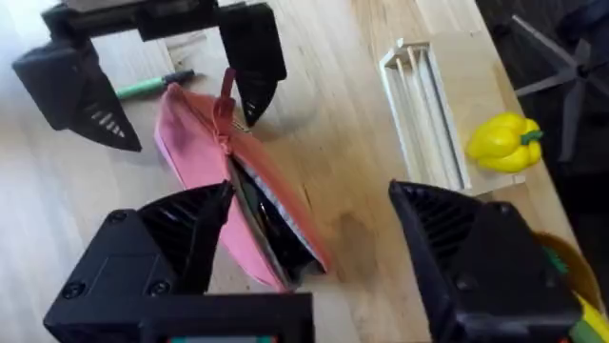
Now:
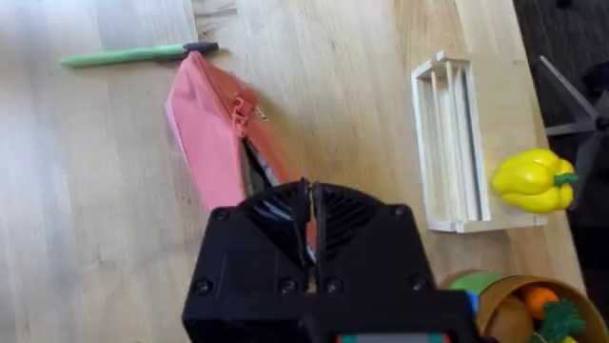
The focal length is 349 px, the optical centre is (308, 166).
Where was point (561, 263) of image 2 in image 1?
[547, 215]
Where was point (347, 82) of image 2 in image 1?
[320, 82]
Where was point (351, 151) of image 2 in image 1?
[335, 146]
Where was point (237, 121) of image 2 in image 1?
[220, 141]
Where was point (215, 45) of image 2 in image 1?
[191, 71]
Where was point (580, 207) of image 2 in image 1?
[576, 156]
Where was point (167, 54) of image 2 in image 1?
[148, 89]
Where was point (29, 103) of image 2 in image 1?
[31, 157]
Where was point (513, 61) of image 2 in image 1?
[470, 34]
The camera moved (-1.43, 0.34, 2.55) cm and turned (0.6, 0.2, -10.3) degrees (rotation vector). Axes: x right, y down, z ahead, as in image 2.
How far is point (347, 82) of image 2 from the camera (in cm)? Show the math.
Same point in image 1: (320, 82)
Lens distortion: small
With the camera's turn undone = (320, 82) rotated by (-0.6, -0.2, 10.3) degrees = (333, 89)
Parallax in x = 333 - 347 = -14 px
Pixels from centre = 333 - 308 = 25 px
Depth = (focal length * move right - pixels from centre * move ahead) / parallax = (349 * (-1.43) - 25 * 2.55) / (-14) = (-499.07 - 63.75) / (-14) = -562.82 / (-14) = 40.2 cm
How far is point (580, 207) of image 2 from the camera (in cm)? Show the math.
Same point in image 1: (576, 156)
Lens distortion: small
With the camera's turn undone = (576, 156) rotated by (-0.6, -0.2, 10.3) degrees = (571, 208)
Parallax in x = 571 - 580 = -9 px, too small to triangulate
Depth by eye ~ 149.2 cm
